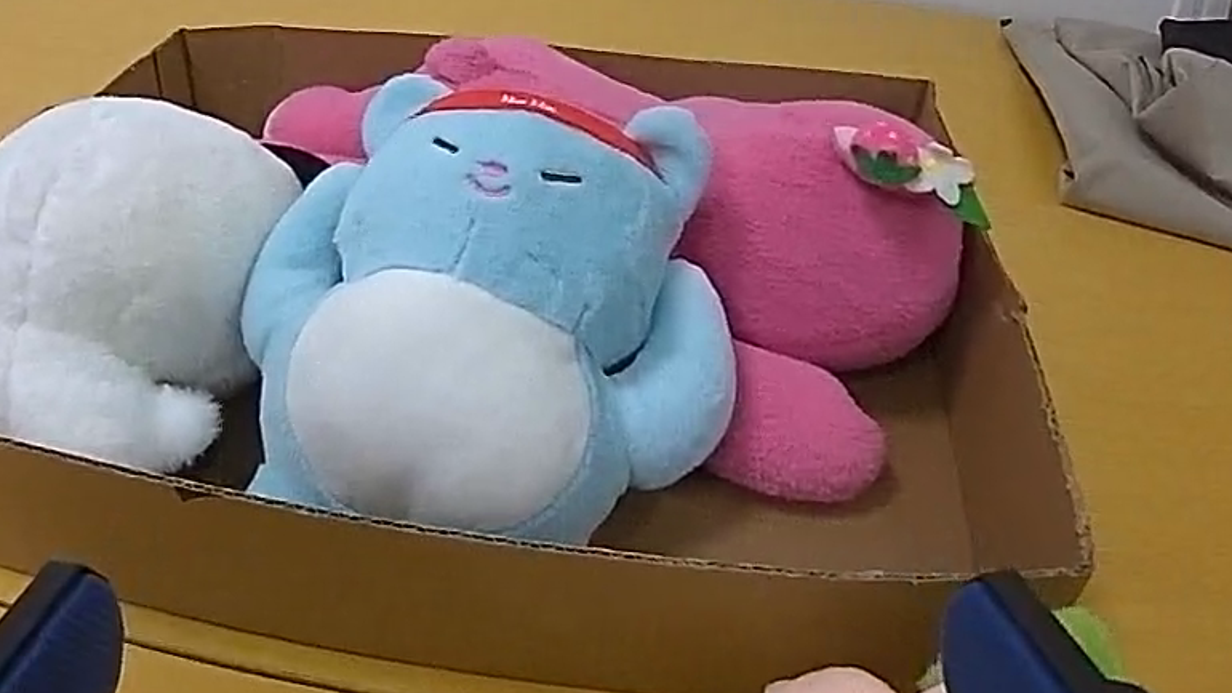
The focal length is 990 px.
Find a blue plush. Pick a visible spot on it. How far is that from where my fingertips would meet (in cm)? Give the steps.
Where the fingertips would meet: pixel (536, 554), depth ~ 12.9 cm
Blue plush: pixel (476, 330), depth ~ 30.3 cm
Ahead = object depth - fingertip depth = 30.3 - 12.9 = 17.4 cm
Right of the fingertips ~ -1.7 cm
Down from the fingertips ~ -2.1 cm
Straight-line distance = sqrt(ahead**2 + right**2 + down**2) = sqrt(17.4**2 + (-1.7)**2 + (-2.1)**2) = 17.6 cm
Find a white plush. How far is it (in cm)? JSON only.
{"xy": [103, 244], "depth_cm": 33.5}
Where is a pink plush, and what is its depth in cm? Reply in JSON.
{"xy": [831, 272], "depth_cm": 40.5}
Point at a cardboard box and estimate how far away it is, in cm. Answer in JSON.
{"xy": [716, 589], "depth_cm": 26.1}
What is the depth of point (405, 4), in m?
0.872
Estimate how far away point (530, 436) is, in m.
0.297
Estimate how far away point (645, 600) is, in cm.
27.0
